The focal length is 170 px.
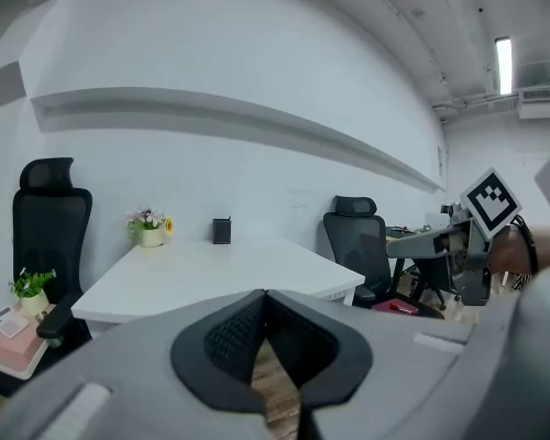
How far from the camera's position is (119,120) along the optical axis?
1.803ft

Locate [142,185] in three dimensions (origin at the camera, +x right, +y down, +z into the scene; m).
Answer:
(-0.650, -0.165, 0.666)

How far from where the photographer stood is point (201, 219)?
2.715 feet

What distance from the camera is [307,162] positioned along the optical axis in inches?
42.72

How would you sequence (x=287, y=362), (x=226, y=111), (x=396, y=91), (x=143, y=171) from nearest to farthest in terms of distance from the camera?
(x=287, y=362) < (x=143, y=171) < (x=226, y=111) < (x=396, y=91)

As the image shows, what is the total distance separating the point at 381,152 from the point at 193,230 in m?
1.621

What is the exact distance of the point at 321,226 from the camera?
1219 millimetres

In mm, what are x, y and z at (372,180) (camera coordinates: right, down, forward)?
(949, -369, 1471)

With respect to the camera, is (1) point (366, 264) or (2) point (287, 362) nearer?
(2) point (287, 362)

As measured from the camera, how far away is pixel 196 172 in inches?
30.73

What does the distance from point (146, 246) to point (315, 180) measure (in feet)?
3.506

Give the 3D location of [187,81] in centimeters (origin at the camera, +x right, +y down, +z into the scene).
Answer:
(-39.1, -62.7, 55.4)

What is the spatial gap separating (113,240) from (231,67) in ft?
3.495

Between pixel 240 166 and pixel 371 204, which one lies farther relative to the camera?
pixel 371 204

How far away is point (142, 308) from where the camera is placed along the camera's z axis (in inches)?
10.43

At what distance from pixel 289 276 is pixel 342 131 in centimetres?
102.1

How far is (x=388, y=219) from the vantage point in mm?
1708

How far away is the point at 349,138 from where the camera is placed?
1.084 m

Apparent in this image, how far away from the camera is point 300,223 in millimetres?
1124

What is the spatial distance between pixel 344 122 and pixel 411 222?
2013 mm

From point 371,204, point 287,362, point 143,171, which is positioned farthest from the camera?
point 371,204

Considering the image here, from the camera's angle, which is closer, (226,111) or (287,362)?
(287,362)

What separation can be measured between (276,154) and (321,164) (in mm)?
372
